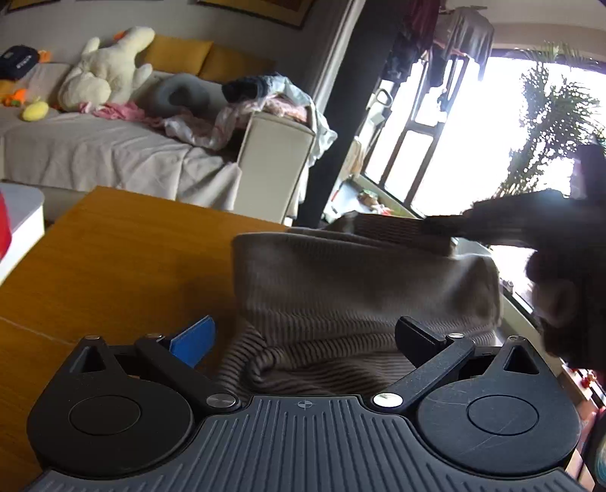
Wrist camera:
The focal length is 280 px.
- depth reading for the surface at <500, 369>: 6cm
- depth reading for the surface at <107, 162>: 77cm
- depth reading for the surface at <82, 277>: 18cm
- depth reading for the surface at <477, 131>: 215cm
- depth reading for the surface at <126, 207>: 30cm
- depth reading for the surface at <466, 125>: 228cm
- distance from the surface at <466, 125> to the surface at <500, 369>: 301cm
